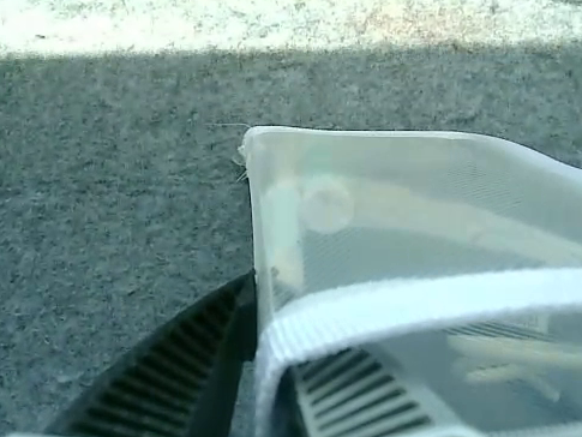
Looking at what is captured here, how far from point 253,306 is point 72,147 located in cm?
21.1

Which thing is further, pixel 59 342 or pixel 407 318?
pixel 59 342

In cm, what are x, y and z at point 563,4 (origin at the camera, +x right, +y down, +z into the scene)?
(15.4, -12.1, 31.1)

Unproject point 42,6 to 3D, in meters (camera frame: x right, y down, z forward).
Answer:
(-0.144, -0.123, 0.309)

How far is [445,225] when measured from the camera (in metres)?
0.262

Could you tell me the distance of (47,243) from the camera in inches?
11.42

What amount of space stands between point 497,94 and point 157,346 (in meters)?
0.259

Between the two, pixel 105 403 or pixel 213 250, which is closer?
pixel 105 403

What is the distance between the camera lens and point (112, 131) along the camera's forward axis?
0.299 metres

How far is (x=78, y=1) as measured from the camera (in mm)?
310

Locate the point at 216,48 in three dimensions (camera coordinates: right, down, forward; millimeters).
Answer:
(-42, -97, 306)

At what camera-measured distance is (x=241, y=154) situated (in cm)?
29.7

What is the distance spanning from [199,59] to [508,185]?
0.179 metres

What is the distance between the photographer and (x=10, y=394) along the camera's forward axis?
0.279 meters

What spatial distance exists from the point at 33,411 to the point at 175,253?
0.107 meters

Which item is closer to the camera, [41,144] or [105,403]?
[105,403]

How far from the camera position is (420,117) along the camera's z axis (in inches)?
11.86

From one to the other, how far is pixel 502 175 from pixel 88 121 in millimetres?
223

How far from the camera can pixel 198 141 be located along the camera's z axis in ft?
0.980

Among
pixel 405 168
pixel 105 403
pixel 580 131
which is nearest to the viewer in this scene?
pixel 105 403

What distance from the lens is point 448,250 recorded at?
25.4cm

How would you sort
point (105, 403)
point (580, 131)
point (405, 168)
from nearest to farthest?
point (105, 403) → point (405, 168) → point (580, 131)

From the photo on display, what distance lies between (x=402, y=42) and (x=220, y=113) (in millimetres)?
110
